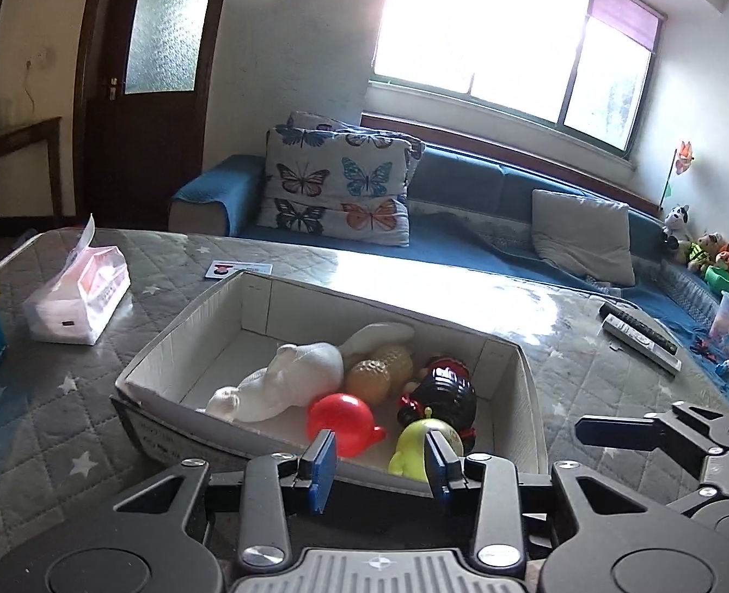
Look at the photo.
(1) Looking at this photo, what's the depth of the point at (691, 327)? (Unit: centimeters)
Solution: 148.8
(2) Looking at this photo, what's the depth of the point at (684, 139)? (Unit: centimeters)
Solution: 184.4
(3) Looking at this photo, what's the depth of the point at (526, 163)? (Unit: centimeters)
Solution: 219.9
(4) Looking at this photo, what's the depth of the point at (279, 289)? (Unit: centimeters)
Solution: 38.4
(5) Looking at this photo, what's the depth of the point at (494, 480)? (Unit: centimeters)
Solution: 8.5
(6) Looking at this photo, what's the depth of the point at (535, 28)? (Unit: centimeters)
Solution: 218.5
